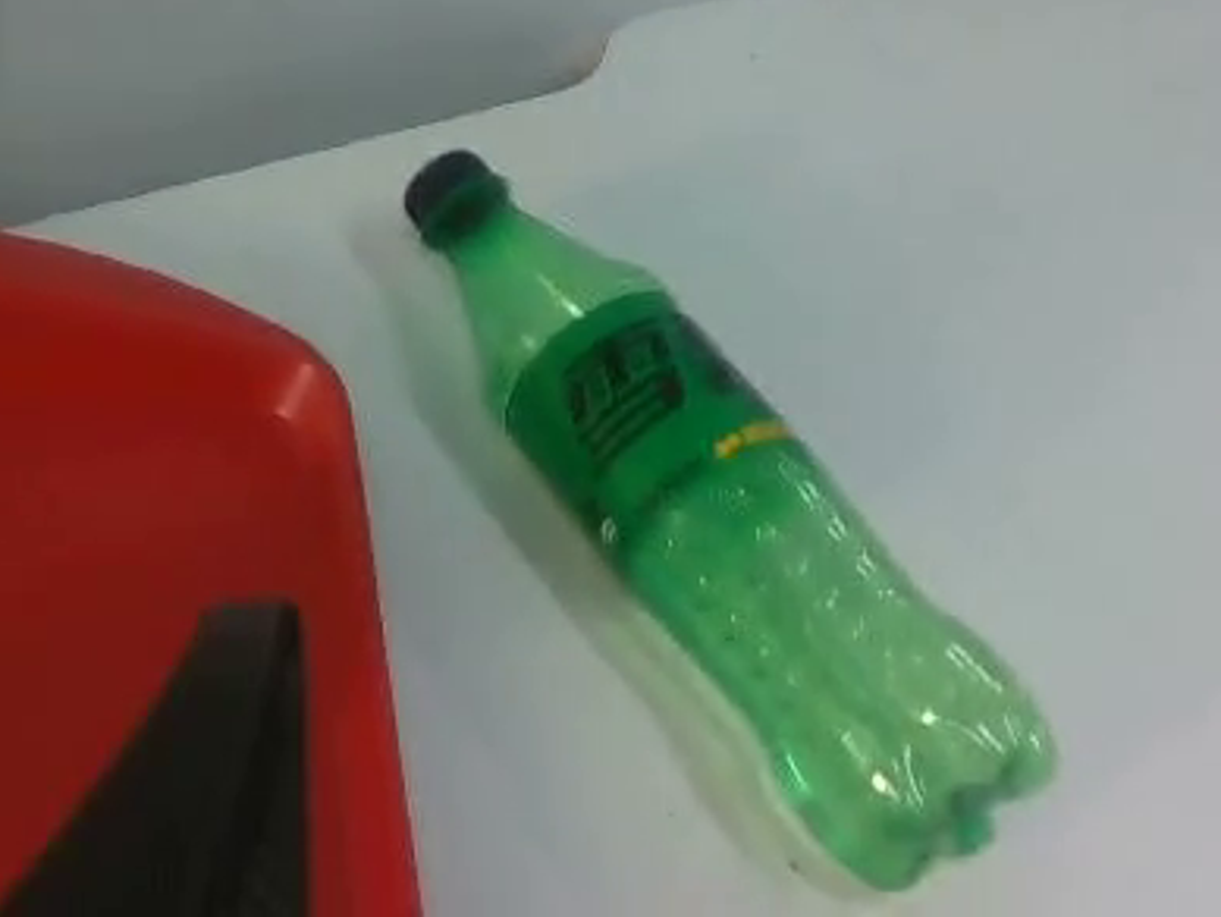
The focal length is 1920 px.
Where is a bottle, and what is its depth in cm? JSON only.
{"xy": [896, 730], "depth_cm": 44.6}
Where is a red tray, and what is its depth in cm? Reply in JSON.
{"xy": [114, 453], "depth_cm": 51.7}
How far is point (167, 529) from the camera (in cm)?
50.2
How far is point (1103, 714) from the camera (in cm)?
52.5
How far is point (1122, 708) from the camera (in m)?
0.528
